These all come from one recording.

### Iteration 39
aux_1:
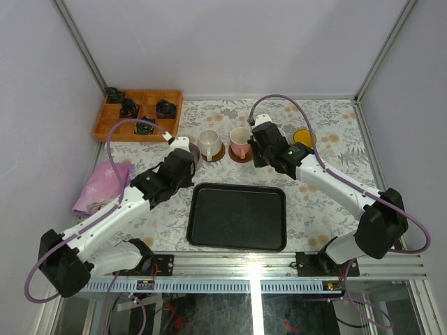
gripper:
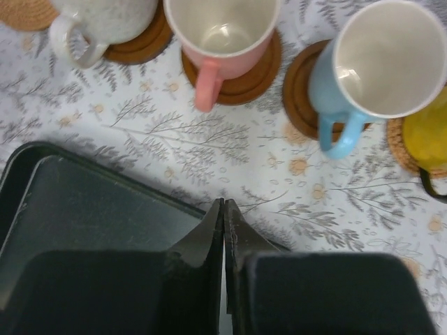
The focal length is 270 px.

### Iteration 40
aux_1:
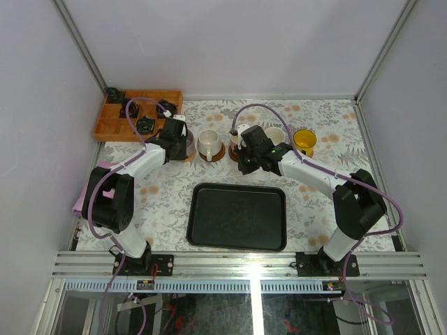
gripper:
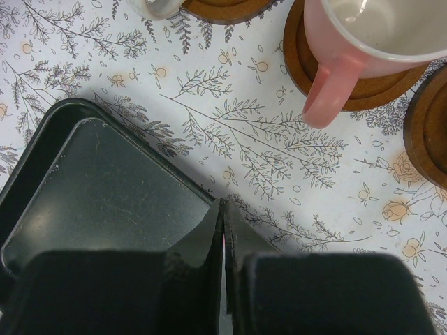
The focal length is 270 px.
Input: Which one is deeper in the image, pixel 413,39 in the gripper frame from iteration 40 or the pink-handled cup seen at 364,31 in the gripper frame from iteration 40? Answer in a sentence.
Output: Depth comparison of the pink-handled cup seen at 364,31 in the gripper frame from iteration 40 and pixel 413,39 in the gripper frame from iteration 40: the farther is the pink-handled cup seen at 364,31 in the gripper frame from iteration 40.
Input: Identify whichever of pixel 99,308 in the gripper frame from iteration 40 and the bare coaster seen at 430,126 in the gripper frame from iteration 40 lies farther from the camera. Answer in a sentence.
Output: Out of pixel 99,308 in the gripper frame from iteration 40 and the bare coaster seen at 430,126 in the gripper frame from iteration 40, the one further from the camera is the bare coaster seen at 430,126 in the gripper frame from iteration 40.

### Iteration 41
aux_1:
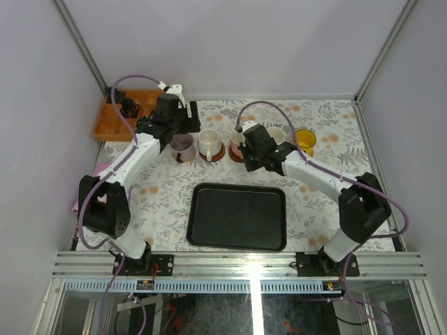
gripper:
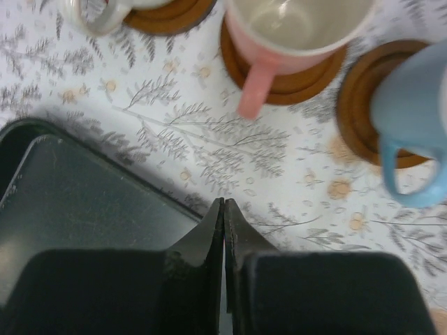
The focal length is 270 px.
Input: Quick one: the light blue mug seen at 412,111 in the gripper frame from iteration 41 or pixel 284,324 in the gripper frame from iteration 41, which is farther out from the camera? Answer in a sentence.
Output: Between pixel 284,324 in the gripper frame from iteration 41 and the light blue mug seen at 412,111 in the gripper frame from iteration 41, the object deeper in the scene is the light blue mug seen at 412,111 in the gripper frame from iteration 41.
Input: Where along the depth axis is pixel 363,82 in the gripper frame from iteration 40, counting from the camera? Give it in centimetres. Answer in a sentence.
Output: The estimated depth of pixel 363,82 in the gripper frame from iteration 40 from the camera is 20.5 centimeters.
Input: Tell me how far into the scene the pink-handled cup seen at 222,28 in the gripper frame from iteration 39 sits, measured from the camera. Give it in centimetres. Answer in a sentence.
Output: By my estimate, the pink-handled cup seen at 222,28 in the gripper frame from iteration 39 is 29.1 centimeters from the camera.
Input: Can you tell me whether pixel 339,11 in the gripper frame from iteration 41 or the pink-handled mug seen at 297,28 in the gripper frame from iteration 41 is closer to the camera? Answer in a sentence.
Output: Comparing pixel 339,11 in the gripper frame from iteration 41 and the pink-handled mug seen at 297,28 in the gripper frame from iteration 41, the smaller distance from the camera belongs to pixel 339,11 in the gripper frame from iteration 41.
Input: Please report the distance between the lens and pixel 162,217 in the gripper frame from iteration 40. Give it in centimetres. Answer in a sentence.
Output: Relative to the camera, pixel 162,217 in the gripper frame from iteration 40 sits at a depth of 26.1 centimeters.
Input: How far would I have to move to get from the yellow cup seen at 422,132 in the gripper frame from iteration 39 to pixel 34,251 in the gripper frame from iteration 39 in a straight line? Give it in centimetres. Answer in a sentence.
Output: Between the yellow cup seen at 422,132 in the gripper frame from iteration 39 and pixel 34,251 in the gripper frame from iteration 39, the distance is 43.7 centimeters.
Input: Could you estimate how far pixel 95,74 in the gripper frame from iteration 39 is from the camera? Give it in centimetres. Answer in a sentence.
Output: The camera's distance to pixel 95,74 in the gripper frame from iteration 39 comes out to 30.5 centimeters.
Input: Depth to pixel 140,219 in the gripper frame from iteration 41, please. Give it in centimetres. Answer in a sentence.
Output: In camera coordinates, pixel 140,219 in the gripper frame from iteration 41 has a depth of 26.7 centimeters.
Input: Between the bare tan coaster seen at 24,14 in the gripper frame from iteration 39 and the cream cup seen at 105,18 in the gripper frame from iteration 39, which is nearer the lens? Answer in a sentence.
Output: In the comparison between the cream cup seen at 105,18 in the gripper frame from iteration 39 and the bare tan coaster seen at 24,14 in the gripper frame from iteration 39, the closer to the camera is the cream cup.
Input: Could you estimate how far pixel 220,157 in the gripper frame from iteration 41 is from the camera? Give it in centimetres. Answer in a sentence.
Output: The z-distance from the camera to pixel 220,157 in the gripper frame from iteration 41 is 25.6 centimeters.
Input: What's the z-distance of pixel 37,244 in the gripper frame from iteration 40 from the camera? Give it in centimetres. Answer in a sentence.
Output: The z-distance from the camera to pixel 37,244 in the gripper frame from iteration 40 is 28.9 centimeters.
